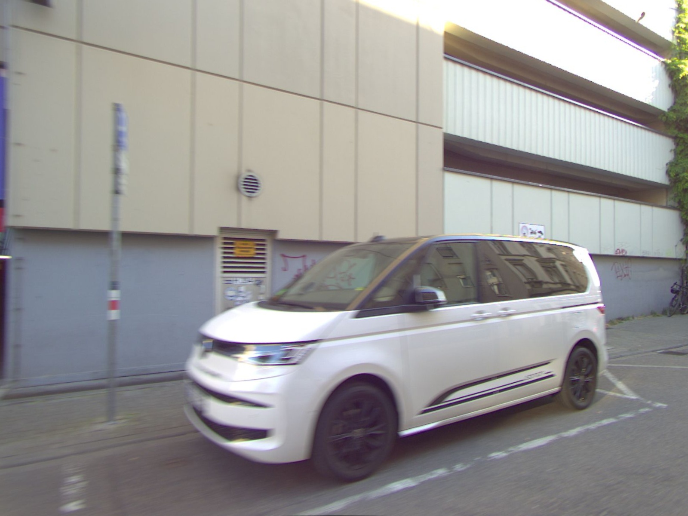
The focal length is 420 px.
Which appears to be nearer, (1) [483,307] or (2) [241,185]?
(1) [483,307]

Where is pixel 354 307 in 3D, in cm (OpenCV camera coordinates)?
(8, 36, 320)

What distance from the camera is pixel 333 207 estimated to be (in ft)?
25.0

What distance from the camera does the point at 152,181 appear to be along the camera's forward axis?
6.04m

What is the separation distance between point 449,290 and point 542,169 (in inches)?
405

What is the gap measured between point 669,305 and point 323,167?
1305cm

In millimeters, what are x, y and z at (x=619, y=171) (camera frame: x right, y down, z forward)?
(8464, -2540, 13195)

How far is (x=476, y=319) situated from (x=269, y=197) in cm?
420

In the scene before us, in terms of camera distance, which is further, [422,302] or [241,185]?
[241,185]

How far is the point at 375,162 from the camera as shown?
26.6ft

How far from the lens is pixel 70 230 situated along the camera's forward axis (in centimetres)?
566

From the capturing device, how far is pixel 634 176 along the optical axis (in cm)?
1366

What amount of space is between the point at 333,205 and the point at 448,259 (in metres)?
3.59

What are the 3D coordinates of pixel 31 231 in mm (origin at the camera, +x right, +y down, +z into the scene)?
(-4059, -325, 5428)

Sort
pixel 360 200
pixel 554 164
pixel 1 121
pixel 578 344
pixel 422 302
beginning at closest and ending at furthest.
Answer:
pixel 422 302, pixel 578 344, pixel 1 121, pixel 360 200, pixel 554 164

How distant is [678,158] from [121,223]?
683 inches

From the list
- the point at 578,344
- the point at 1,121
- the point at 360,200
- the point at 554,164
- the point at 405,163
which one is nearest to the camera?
the point at 578,344

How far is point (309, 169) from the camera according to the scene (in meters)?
7.40

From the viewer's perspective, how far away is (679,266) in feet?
49.8

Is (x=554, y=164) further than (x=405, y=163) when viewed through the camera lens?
Yes

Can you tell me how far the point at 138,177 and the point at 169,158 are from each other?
51 centimetres

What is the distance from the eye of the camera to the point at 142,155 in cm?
598

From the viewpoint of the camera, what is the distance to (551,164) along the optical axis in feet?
41.7
